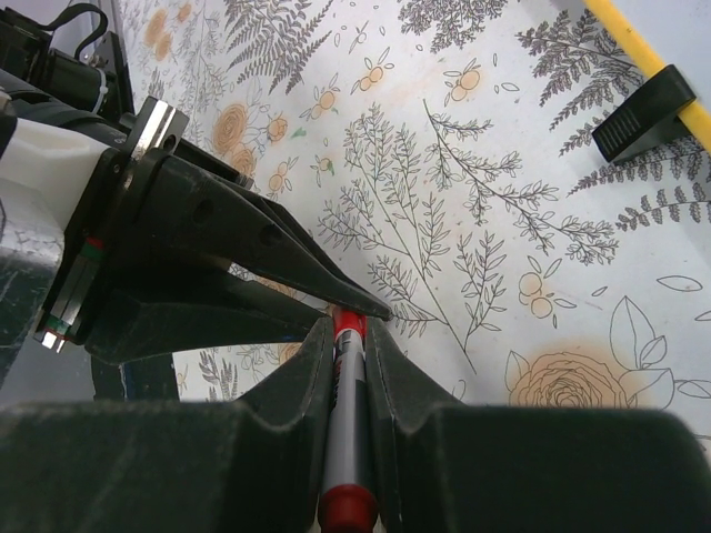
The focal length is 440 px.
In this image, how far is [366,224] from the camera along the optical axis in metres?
0.234

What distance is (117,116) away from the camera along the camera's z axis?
452 millimetres

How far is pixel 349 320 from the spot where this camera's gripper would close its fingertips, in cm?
2.9

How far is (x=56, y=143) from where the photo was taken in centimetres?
10.8

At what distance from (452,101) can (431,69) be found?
0.083 ft

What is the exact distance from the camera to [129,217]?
12.0cm

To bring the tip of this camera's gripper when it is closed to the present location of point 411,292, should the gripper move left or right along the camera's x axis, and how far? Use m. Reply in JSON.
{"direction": "right", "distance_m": 0.028}

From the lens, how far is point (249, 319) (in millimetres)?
164

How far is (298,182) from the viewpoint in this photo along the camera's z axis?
0.893ft

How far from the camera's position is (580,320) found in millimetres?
164

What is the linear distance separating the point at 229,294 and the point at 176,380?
0.605ft

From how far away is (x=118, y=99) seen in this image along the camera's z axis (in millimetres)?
459

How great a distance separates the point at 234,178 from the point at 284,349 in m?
0.105

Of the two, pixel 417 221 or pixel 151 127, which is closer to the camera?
pixel 151 127

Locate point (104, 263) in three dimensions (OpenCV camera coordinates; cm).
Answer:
(-7.0, -0.2, 12.1)

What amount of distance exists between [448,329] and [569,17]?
0.146 meters

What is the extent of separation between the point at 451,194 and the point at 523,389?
3.63 inches

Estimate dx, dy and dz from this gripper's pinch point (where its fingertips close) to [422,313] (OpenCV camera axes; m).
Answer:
(0.033, 0.001, 0.056)

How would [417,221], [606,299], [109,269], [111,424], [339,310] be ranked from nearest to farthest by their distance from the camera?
[111,424] < [109,269] < [606,299] < [339,310] < [417,221]

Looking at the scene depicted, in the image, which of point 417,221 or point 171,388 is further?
point 171,388

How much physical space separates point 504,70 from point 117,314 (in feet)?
0.623

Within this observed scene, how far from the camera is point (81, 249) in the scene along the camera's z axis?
4.84 inches

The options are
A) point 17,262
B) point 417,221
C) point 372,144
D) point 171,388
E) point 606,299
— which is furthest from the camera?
point 171,388

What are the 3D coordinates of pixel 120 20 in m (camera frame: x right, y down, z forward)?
(-0.279, -0.297, 0.511)

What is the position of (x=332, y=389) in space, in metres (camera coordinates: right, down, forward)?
(-0.006, 0.030, 0.111)

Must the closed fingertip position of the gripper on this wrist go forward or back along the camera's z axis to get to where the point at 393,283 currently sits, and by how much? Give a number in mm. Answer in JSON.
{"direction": "forward", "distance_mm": 68}

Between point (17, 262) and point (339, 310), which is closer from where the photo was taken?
point (17, 262)
